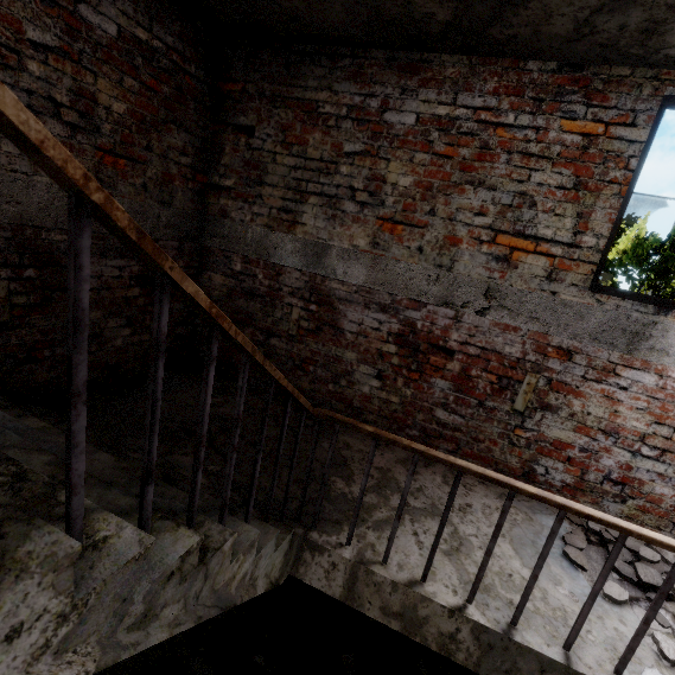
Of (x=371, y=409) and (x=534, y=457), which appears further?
(x=371, y=409)

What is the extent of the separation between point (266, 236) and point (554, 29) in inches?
107

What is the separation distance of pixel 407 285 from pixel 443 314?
0.41 meters

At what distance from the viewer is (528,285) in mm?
3040

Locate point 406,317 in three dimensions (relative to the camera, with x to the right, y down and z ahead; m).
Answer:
(0.64, -0.18, 3.47)

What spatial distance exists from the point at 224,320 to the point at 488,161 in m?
2.77

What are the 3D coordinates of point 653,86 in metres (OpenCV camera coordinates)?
(2.16, -1.71, 2.57)

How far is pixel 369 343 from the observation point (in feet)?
12.0

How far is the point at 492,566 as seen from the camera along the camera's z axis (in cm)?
235

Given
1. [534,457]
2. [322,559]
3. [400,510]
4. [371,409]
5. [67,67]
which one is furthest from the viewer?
[371,409]

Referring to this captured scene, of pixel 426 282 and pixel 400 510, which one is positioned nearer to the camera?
pixel 400 510

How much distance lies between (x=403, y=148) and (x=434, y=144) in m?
0.26

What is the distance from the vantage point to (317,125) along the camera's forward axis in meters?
3.52

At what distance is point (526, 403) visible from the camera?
3175 mm

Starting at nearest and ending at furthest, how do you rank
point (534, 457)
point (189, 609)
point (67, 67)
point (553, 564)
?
point (189, 609), point (553, 564), point (67, 67), point (534, 457)

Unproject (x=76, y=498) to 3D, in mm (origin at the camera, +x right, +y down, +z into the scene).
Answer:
(-598, 373, 884)

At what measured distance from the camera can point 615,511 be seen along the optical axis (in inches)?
119

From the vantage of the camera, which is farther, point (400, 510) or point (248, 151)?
point (248, 151)

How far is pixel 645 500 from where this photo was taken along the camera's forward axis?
2.93 meters

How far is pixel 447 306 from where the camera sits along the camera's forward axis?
10.9 feet

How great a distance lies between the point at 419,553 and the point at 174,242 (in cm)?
351

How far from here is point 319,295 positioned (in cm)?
377

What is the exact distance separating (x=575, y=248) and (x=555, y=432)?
1.51 metres
